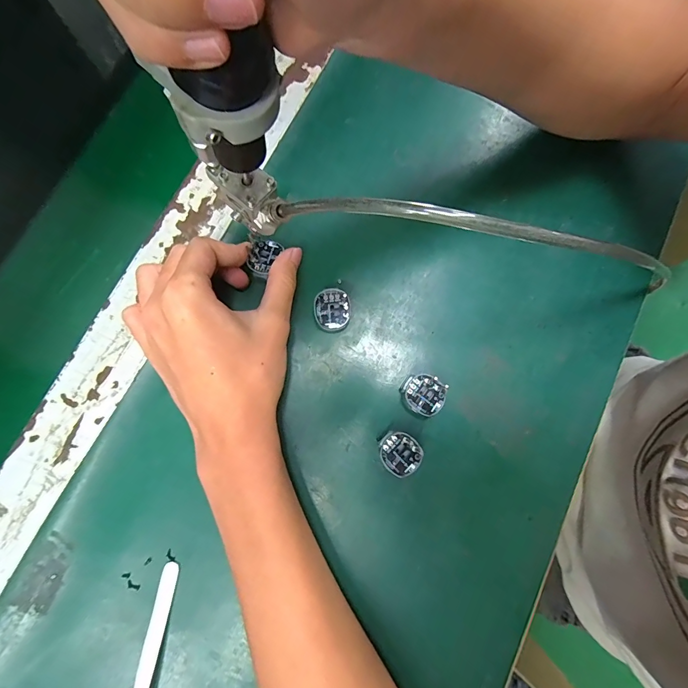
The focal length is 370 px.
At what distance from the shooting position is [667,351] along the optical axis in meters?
1.080

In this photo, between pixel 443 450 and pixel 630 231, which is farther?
pixel 630 231

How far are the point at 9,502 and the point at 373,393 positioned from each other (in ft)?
0.802

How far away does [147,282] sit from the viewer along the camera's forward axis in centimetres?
23.2

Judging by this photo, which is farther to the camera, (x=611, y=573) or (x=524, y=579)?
(x=611, y=573)

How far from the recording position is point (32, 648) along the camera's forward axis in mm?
215

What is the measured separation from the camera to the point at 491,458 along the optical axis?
0.796 ft

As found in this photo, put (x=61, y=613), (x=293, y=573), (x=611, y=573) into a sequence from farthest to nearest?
(x=611, y=573) → (x=61, y=613) → (x=293, y=573)

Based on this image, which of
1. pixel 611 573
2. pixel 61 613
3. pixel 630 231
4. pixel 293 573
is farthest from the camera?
pixel 611 573

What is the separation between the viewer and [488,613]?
22.6 cm

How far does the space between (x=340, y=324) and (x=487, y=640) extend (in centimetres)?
21.6

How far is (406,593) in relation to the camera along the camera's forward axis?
0.230m

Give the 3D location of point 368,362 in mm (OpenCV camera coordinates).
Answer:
(17, 13, 253)

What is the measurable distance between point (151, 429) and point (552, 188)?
345 mm

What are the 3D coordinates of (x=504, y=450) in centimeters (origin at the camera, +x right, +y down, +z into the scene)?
(10.6, 7.0, 24.2)

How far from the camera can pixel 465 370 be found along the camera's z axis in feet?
0.834

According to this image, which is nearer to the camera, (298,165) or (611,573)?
(298,165)

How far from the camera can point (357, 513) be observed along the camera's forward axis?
237 millimetres

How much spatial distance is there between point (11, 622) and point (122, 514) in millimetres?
79

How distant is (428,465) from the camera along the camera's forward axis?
0.795 ft

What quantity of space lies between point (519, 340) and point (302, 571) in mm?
199

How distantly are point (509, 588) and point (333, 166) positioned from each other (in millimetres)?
313

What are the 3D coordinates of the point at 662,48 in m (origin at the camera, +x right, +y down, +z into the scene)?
(0.158, -0.146, 0.182)
